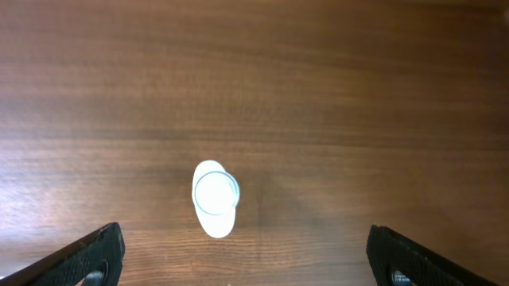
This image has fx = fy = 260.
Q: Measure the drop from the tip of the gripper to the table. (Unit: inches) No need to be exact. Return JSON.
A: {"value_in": 8}
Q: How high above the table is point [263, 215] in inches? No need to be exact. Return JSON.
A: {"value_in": 0}
